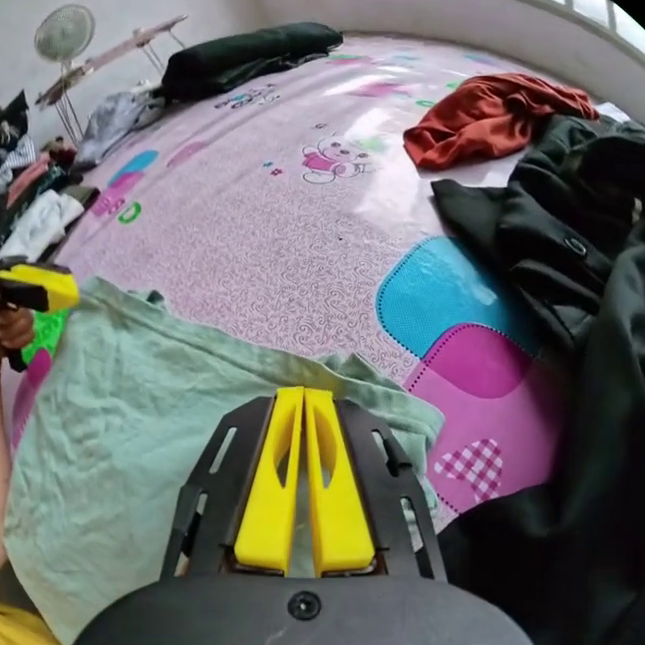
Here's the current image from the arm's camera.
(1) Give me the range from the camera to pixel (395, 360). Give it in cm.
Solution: ~24.3 cm
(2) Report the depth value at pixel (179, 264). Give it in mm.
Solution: ~347 mm
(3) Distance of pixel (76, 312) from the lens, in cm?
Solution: ~28.9 cm
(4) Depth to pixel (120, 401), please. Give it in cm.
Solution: ~23.3 cm
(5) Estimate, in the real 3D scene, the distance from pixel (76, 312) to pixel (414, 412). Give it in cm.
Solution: ~41.4 cm
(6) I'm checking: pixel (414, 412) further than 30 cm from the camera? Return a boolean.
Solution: False
